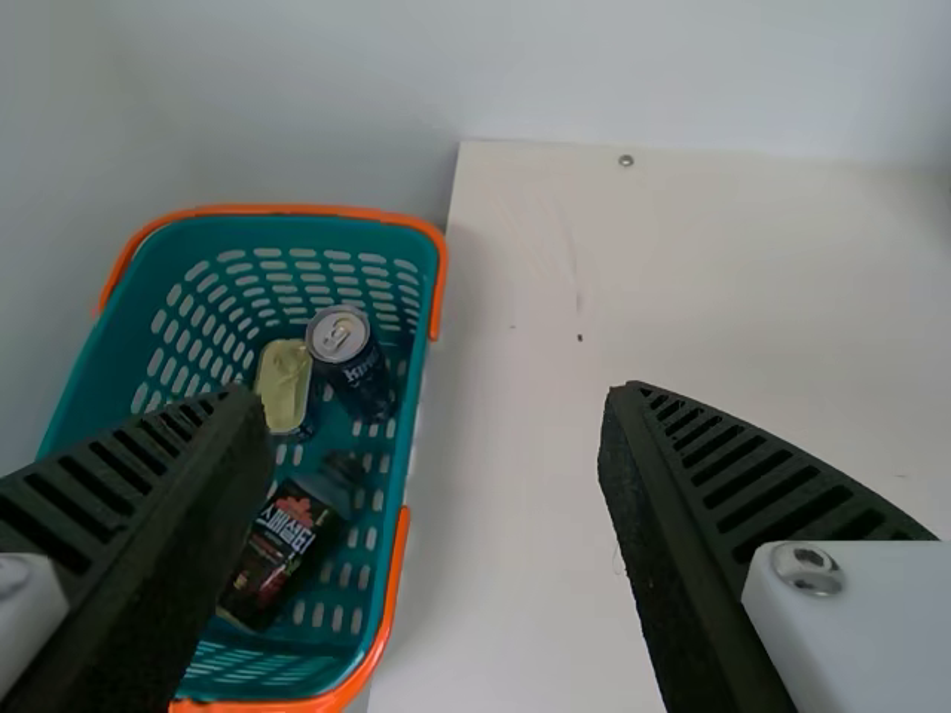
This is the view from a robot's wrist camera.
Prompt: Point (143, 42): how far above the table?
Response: 104 mm

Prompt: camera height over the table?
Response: 438 mm

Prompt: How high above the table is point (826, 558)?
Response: 368 mm

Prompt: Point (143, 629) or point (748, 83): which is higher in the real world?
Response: Point (143, 629)

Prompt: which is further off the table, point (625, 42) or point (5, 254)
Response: Point (625, 42)

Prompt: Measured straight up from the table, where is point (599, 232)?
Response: 0 mm

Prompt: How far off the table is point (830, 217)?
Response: 0 mm

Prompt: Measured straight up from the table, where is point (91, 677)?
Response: 370 mm

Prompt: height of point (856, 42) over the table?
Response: 116 mm

